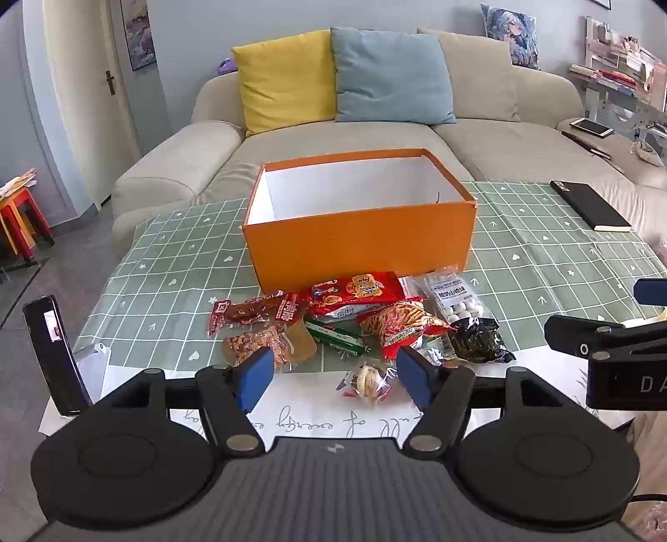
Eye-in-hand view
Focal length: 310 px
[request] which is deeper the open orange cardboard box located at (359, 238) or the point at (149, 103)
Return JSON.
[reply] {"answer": "point at (149, 103)"}
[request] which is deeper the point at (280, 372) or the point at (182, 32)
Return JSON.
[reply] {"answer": "point at (182, 32)"}
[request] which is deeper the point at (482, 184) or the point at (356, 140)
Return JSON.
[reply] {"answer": "point at (356, 140)"}
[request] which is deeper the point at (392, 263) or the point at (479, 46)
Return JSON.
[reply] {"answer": "point at (479, 46)"}
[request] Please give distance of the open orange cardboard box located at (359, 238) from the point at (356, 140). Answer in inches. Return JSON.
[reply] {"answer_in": 24.7}
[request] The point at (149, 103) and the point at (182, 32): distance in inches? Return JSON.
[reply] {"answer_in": 54.2}
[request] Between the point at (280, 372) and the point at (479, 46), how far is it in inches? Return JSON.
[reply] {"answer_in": 55.7}
